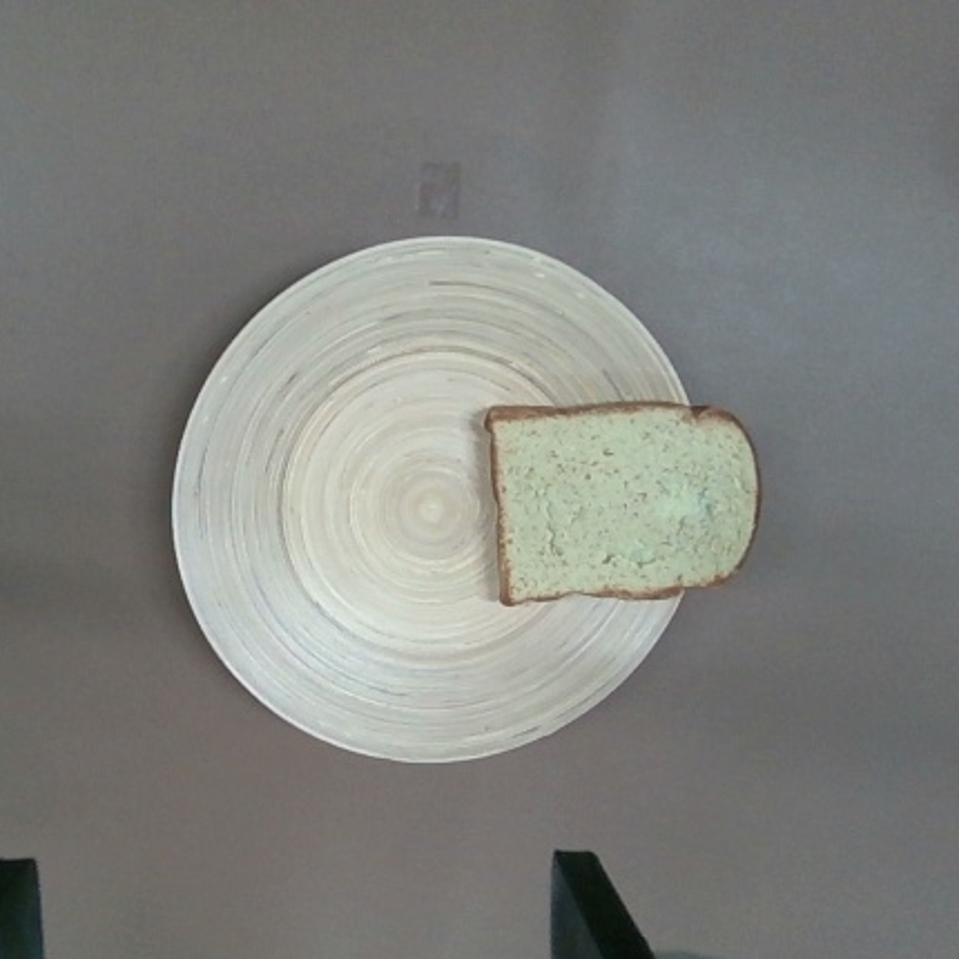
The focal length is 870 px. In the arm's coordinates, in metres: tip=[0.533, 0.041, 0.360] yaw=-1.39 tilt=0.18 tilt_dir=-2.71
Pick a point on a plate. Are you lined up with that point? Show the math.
Plate: pixel (335, 514)
Going straight down, the gripper lands at: (308, 496)
Offset right in the image ~ 0.015 m
Offset up in the image ~ -0.012 m
Image right, in the arm's axes = (cos(yaw), sin(yaw)) = (cos(-1.39), sin(-1.39)) = (0.180, -0.984)
Image up, in the arm's axes = (-sin(yaw), cos(yaw)) = (0.984, 0.180)
Move = offset right * image right + offset up * image up = 0.015 * (0.180, -0.984) + (-0.012) * (0.984, 0.180) = (-0.009, -0.017) m
New position = tip + move = (0.533, 0.041) + (-0.009, -0.017) = (0.524, 0.024) m
Length of the move = sqrt((-0.009)**2 + (-0.017)**2) = 0.019 m
Lined up (within 0.02 m)? 0.019 < 0.02, so yes
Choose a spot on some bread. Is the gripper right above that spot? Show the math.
Bread: pixel (627, 500)
Going straight down, the gripper lands at: (308, 496)
Offset right in the image ~ 0.176 m
Offset up in the image ~ -0.001 m
Image right, in the arm's axes = (cos(yaw), sin(yaw)) = (cos(-1.39), sin(-1.39)) = (0.180, -0.984)
Image up, in the arm's axes = (-sin(yaw), cos(yaw)) = (0.984, 0.180)
Move = offset right * image right + offset up * image up = 0.176 * (0.180, -0.984) + (-0.001) * (0.984, 0.180) = (0.031, -0.173) m
New position = tip + move = (0.533, 0.041) + (0.031, -0.173) = (0.564, -0.132) m
Length of the move = sqrt(0.031**2 + (-0.173)**2) = 0.176 m
Lined up (within 0.02 m)? 0.176 >= 0.02, so no
